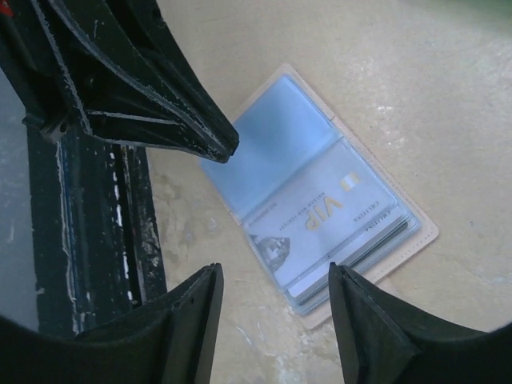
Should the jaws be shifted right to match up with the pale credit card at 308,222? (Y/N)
Y
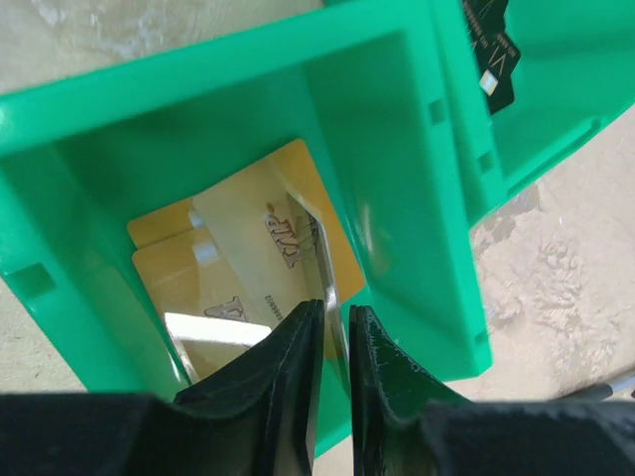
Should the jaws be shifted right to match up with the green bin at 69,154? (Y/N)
N
